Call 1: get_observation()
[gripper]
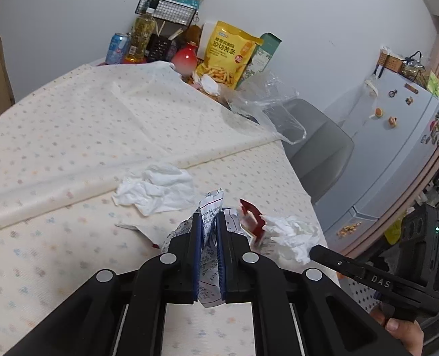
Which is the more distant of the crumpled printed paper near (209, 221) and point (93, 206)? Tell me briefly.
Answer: point (93, 206)
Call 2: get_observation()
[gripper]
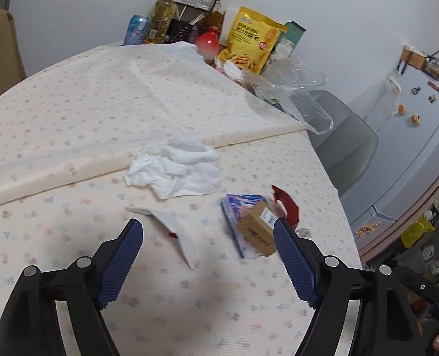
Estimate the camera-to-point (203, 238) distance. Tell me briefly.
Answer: Approximately 7.8 in.
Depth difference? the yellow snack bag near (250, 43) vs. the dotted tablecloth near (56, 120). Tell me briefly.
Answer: Roughly 18.2 in farther from the camera.
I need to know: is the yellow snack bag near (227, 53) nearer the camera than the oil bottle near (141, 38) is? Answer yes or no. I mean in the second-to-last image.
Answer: No
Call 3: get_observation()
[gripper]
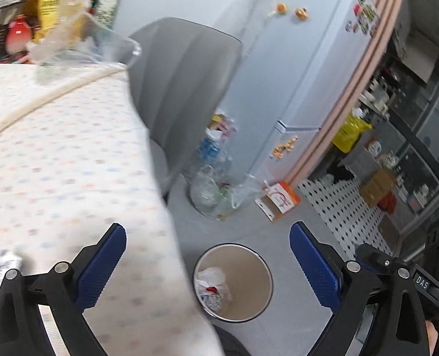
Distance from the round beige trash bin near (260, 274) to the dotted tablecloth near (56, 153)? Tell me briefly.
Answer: Around 23.9 in.
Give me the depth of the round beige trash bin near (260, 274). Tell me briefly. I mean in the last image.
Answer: It's roughly 23.0 in from the lens.
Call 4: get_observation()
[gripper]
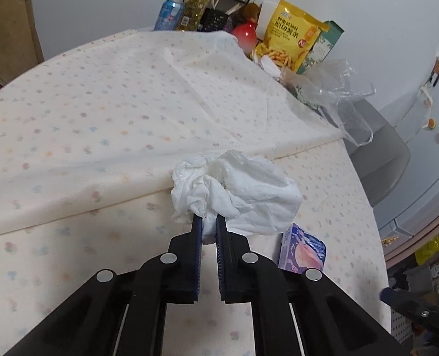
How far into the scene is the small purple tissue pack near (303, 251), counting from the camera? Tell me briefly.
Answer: Looks like 6.9 in.
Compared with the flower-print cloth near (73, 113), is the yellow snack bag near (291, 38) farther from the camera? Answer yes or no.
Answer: Yes
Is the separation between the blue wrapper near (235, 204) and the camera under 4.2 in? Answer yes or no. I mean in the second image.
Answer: No
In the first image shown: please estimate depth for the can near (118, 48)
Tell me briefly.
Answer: Around 19.7 in.
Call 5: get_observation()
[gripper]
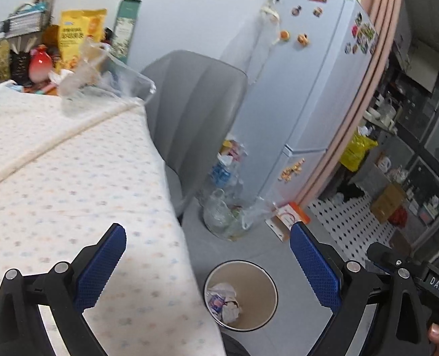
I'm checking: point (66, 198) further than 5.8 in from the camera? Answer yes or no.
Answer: Yes
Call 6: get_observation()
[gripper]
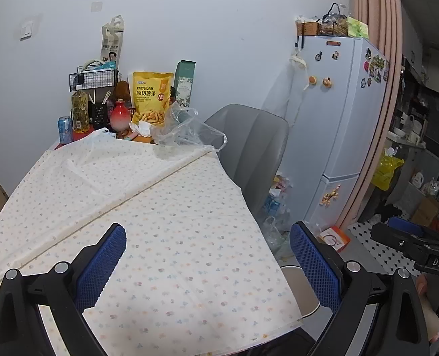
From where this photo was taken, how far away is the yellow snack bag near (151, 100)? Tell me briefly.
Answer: I'd estimate 34.7 in.
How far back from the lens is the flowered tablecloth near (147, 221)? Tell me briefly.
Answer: 16.9 in from the camera.
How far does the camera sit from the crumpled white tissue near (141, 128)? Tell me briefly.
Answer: The camera is 34.3 in from the crumpled white tissue near (141, 128).
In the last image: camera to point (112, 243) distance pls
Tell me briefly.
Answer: Looks like 3.6 in.
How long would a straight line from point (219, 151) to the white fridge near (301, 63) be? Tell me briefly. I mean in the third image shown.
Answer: That's roughly 24.0 in.
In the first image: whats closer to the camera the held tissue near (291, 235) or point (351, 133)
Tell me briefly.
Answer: Going with the held tissue near (291, 235).
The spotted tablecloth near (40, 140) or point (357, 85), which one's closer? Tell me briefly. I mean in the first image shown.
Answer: Closer: the spotted tablecloth near (40, 140)
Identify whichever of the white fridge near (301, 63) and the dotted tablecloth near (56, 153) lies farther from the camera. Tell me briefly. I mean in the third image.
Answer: The white fridge, I'd say.
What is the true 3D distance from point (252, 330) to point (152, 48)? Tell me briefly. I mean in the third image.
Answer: Looks like 50.0 in.
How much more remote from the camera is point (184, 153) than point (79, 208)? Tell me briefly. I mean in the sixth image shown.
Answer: Roughly 12.6 in farther from the camera.
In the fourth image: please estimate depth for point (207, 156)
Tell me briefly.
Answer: Roughly 5.0 in from the viewpoint.
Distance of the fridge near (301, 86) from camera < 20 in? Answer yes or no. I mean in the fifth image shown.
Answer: No
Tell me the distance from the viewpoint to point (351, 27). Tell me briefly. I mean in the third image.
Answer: Its depth is about 23.3 in.
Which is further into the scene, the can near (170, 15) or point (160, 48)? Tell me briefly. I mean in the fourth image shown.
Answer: Farther: the can near (170, 15)
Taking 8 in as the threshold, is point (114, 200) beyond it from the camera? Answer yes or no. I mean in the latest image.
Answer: Yes
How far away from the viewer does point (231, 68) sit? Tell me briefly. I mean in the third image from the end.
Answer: Maybe 15.6 in.
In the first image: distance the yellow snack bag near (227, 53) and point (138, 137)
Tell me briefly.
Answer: They're about 23.4 in apart.
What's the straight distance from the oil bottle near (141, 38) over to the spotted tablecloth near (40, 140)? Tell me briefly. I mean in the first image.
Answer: approx 24.4 in
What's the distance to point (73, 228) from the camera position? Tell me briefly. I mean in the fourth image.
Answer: Close to 4.6 in.
